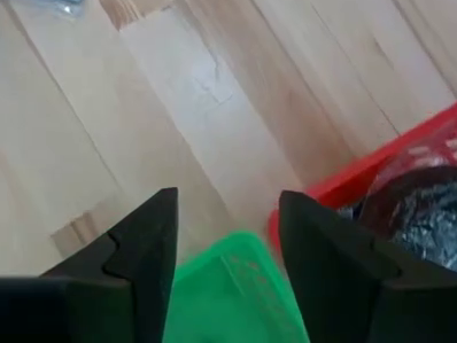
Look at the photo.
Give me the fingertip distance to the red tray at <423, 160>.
Approximately 11 centimeters.
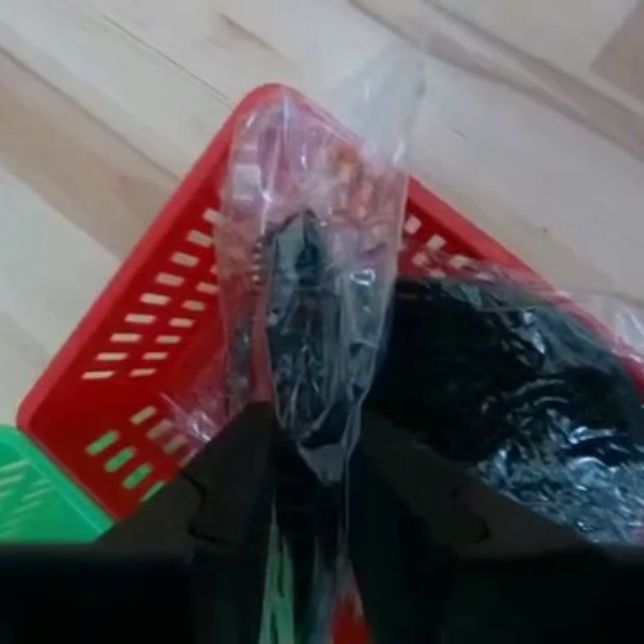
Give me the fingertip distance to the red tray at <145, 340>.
Approximately 7 centimeters.
